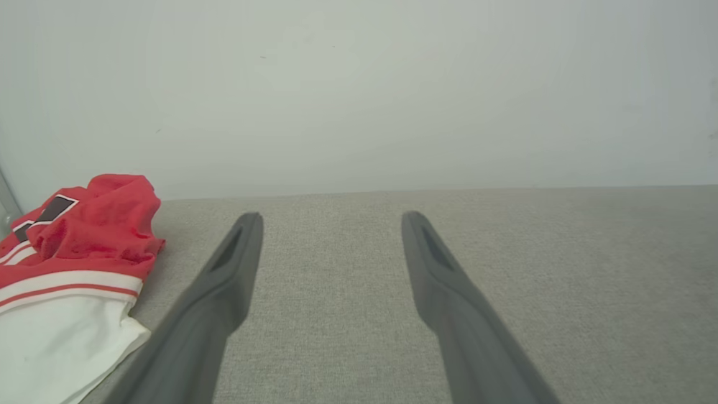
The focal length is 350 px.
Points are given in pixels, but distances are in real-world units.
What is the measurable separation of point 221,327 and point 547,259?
0.329 meters

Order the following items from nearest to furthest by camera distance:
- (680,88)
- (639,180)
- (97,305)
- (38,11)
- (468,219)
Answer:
(97,305), (468,219), (38,11), (680,88), (639,180)

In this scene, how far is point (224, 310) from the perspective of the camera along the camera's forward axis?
0.077 m

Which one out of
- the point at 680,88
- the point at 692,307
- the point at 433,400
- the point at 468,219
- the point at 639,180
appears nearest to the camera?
the point at 433,400

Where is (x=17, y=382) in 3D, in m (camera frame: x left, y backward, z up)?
(0.221, -0.207, -0.117)

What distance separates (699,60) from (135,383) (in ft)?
2.915

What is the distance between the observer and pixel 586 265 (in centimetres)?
32.2

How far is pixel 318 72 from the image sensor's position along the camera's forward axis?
1.929ft

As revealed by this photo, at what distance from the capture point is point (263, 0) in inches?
21.04

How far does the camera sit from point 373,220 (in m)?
0.402

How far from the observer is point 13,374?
0.687 feet

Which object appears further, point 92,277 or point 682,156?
point 682,156

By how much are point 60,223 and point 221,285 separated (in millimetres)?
270

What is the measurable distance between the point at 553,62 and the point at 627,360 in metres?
0.523

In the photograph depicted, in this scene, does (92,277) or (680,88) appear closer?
(92,277)

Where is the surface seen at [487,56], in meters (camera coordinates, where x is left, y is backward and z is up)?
(-0.215, -0.589, 0.244)

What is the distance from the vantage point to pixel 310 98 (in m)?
0.606

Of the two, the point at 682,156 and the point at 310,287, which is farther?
the point at 682,156

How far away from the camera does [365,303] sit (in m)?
0.281

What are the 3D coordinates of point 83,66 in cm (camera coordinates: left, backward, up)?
(47.0, -56.2, 23.2)

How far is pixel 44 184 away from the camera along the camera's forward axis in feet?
2.161

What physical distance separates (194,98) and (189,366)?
0.630 metres

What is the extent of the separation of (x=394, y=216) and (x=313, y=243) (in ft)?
0.351
